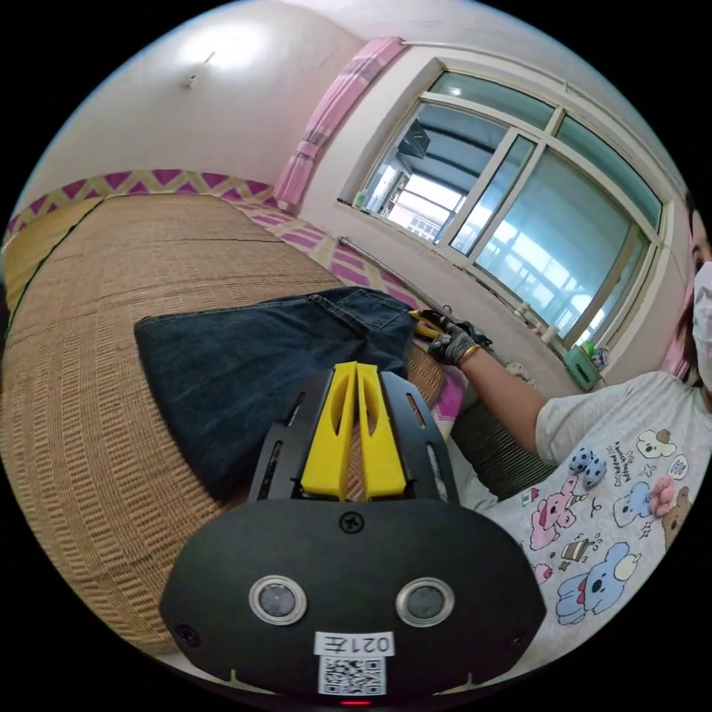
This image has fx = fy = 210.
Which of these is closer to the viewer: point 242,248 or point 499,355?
point 242,248
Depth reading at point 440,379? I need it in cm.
67
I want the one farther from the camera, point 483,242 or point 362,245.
point 362,245
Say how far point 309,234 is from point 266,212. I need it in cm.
62
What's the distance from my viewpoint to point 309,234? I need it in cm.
147
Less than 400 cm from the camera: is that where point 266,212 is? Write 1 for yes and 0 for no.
1
